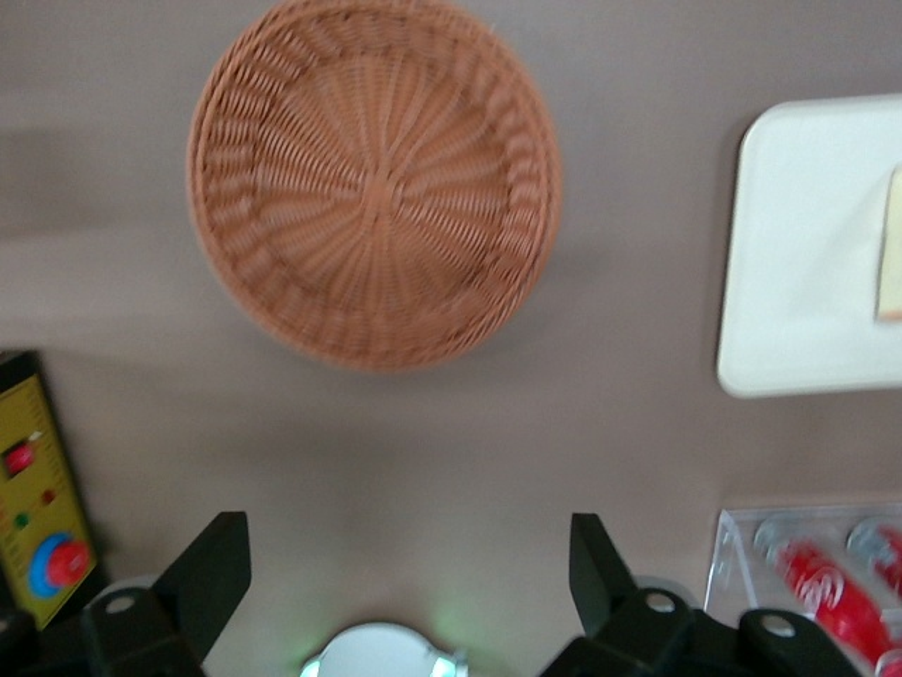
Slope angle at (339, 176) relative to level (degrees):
2 deg
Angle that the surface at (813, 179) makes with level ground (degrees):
0 deg
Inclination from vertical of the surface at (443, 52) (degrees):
29 deg
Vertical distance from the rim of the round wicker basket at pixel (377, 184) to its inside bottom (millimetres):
46 millimetres
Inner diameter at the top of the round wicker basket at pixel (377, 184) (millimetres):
275 millimetres
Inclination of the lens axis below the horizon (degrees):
70 deg
